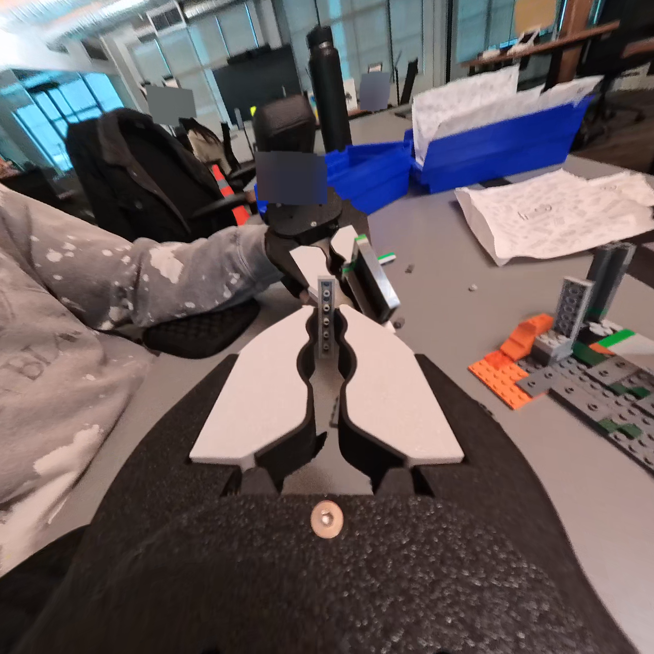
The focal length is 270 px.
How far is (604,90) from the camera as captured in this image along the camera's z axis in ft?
9.061

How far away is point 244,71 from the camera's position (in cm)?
459.3

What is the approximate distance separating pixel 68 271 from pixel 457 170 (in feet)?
2.199

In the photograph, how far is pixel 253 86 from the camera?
15.281 ft

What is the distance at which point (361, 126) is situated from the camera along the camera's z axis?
1.352m

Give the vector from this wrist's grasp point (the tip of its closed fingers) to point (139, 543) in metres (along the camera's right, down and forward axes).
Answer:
(-0.034, 0.048, -0.094)

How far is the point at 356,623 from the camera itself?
0.127ft

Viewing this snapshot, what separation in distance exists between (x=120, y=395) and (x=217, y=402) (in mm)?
314

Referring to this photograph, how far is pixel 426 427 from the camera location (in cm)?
7.0

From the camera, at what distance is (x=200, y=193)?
117.3 centimetres

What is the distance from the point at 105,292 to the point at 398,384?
431 mm

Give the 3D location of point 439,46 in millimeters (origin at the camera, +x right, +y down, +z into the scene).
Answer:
(2052, -5092, 4987)

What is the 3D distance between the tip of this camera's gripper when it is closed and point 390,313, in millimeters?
55

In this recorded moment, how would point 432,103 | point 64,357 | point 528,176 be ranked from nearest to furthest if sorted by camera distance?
point 64,357 → point 528,176 → point 432,103

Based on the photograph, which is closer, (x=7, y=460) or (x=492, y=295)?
(x=7, y=460)

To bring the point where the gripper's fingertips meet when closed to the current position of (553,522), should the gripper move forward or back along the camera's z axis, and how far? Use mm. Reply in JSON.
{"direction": "back", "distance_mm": 91}

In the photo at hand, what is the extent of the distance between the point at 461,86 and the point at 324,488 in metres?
0.795

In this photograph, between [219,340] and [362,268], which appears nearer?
[362,268]

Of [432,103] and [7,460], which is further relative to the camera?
[432,103]

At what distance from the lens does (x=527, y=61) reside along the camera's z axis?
7.831 ft

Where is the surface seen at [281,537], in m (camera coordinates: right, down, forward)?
(-0.008, 0.036, 0.047)

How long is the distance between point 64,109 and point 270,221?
7.655 meters

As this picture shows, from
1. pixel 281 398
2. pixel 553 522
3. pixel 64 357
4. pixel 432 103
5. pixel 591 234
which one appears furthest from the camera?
pixel 432 103

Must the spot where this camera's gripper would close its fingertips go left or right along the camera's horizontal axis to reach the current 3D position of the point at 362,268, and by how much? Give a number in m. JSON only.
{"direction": "right", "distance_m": 0.025}

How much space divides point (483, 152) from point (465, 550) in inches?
26.52

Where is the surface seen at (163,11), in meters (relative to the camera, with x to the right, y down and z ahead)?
(-2.670, -5.149, 4.477)

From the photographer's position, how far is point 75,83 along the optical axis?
4908mm
